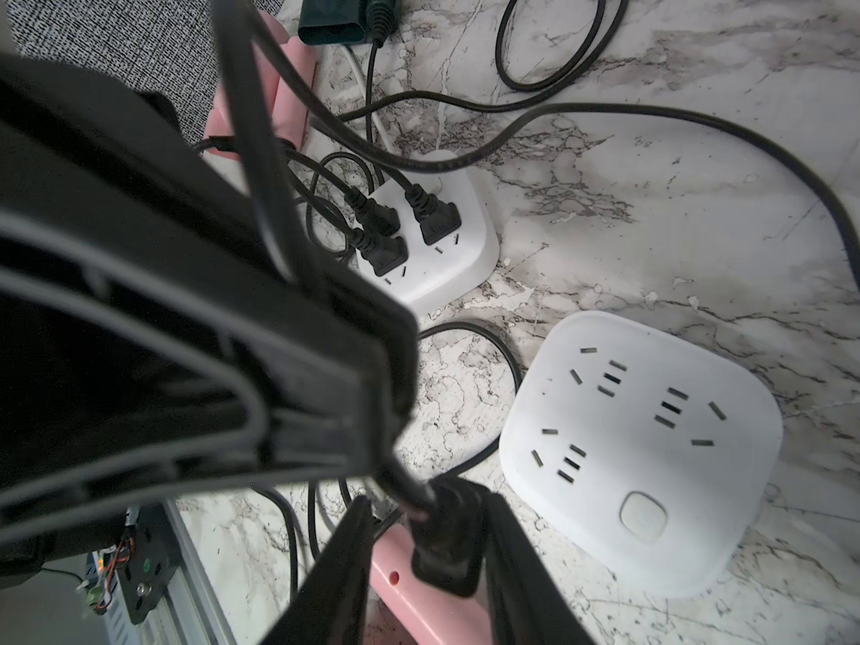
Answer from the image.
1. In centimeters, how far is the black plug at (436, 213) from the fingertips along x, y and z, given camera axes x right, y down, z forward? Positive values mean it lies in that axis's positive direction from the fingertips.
(0.4, -10.8, 12.6)
